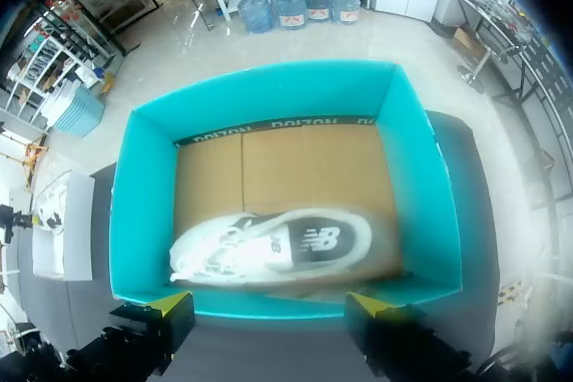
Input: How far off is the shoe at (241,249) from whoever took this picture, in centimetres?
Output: approximately 24.4 centimetres
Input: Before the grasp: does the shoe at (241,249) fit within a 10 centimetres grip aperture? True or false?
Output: true
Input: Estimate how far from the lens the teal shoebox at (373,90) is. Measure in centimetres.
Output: approximately 24.7 centimetres
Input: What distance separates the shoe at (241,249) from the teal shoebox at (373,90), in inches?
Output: approximately 11.5 inches
